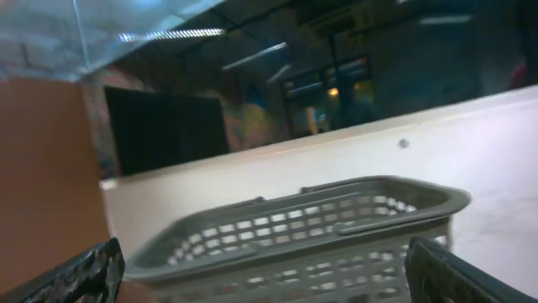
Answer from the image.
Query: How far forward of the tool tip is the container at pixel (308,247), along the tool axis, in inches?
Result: 6 in
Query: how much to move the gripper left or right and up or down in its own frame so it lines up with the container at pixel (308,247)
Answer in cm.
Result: Right 4 cm, down 14 cm
